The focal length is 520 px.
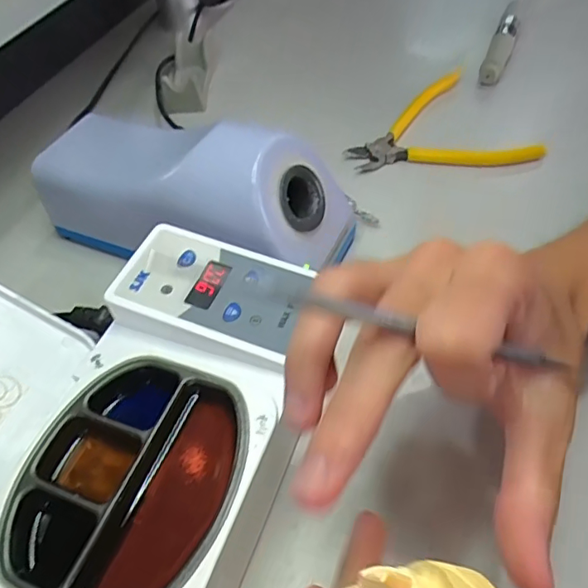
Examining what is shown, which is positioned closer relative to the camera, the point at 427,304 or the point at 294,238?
the point at 427,304

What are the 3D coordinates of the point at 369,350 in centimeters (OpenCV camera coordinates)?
(2.4, 1.8, 16.5)

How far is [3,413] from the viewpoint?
26.6 cm

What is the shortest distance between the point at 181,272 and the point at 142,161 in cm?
10.3

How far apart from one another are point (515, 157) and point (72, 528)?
15.39 inches

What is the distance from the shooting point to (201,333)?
25.8 centimetres

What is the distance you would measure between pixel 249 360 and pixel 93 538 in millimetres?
98

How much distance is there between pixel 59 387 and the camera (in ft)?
0.92

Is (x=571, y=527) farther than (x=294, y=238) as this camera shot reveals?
No

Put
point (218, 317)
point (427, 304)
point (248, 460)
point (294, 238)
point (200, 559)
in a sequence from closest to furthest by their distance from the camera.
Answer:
point (427, 304), point (200, 559), point (248, 460), point (218, 317), point (294, 238)

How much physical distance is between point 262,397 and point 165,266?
9.3 cm

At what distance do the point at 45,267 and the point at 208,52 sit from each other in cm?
28.4

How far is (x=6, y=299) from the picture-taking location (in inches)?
11.36

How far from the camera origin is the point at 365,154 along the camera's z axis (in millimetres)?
434

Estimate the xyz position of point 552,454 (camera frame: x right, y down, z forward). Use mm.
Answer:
(86, 53, 174)

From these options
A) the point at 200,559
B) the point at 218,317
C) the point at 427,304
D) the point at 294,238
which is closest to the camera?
the point at 427,304

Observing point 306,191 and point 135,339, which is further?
point 306,191

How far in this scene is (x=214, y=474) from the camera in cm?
24.1

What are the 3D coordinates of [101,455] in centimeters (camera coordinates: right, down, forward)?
(-9.3, 7.7, 25.2)

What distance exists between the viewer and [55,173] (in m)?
0.35

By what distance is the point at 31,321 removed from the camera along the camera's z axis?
28.9cm

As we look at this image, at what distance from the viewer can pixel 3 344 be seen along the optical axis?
0.28 meters

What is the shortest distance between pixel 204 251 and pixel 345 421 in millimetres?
161
